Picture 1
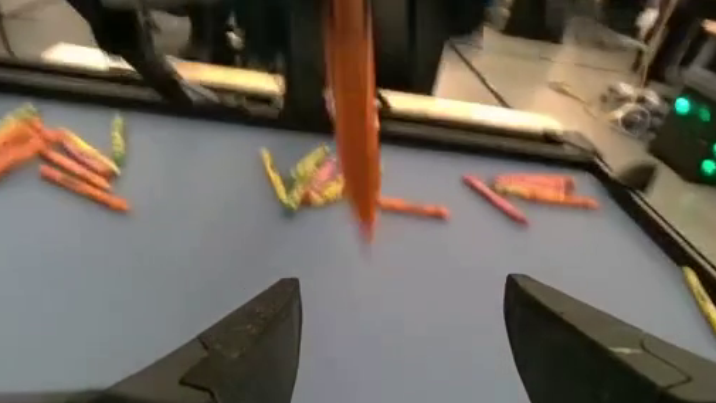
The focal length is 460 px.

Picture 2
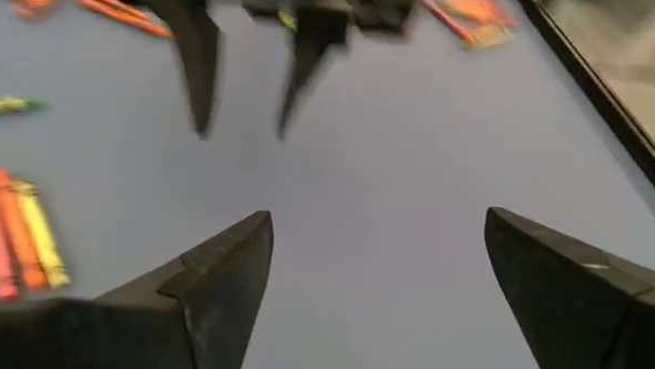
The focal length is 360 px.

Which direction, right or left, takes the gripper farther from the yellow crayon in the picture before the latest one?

left

